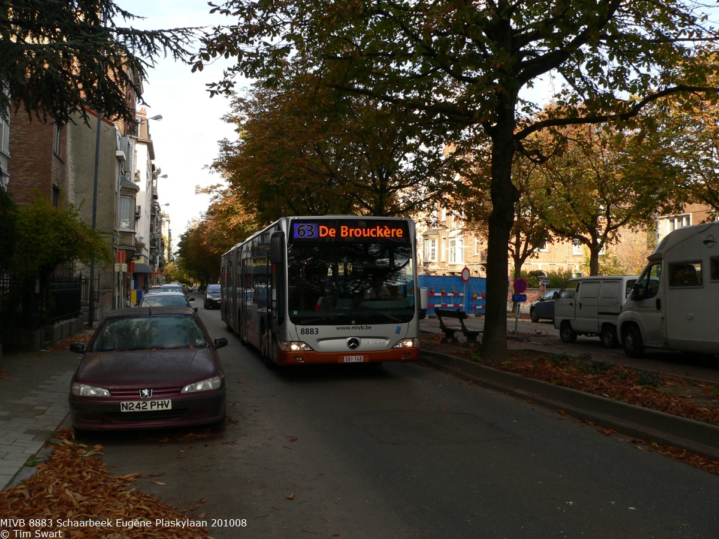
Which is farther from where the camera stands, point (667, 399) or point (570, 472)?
point (667, 399)

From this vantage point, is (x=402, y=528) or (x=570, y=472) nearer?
(x=402, y=528)

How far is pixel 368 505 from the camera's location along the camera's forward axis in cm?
537

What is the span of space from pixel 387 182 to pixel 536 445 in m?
16.6

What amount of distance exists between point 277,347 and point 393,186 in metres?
12.8

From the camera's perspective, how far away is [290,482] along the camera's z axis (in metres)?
6.02

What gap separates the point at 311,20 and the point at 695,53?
7.59 m

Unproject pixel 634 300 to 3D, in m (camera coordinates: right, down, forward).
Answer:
(6.87, 0.79, 16.53)

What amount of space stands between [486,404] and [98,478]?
5.75 meters

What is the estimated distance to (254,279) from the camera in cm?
1554

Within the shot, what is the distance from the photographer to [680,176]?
22.4 metres

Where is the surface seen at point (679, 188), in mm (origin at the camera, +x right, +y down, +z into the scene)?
(10927, -2750, 22547)

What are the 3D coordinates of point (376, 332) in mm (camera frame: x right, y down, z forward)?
(308, 1140, 11922)

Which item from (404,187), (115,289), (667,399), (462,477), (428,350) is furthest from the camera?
(115,289)

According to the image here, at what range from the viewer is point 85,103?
14414mm

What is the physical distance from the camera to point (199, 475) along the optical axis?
6.20 m

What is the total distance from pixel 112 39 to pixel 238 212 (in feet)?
85.6

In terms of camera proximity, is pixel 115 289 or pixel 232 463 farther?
pixel 115 289

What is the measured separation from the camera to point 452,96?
16281 mm

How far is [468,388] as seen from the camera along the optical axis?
11.4 metres

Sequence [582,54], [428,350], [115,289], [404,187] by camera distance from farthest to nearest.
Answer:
1. [115,289]
2. [404,187]
3. [428,350]
4. [582,54]

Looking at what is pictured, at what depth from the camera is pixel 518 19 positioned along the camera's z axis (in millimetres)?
12000

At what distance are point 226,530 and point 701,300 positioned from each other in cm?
1261
